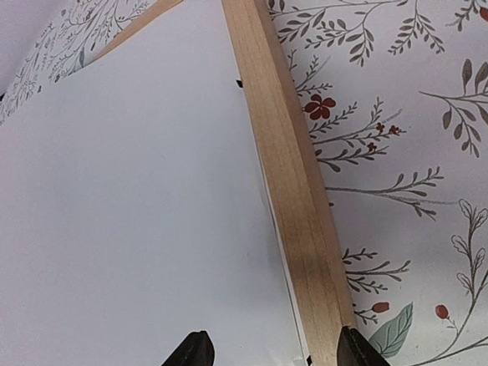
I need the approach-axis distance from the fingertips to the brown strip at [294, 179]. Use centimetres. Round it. about 5 centimetres
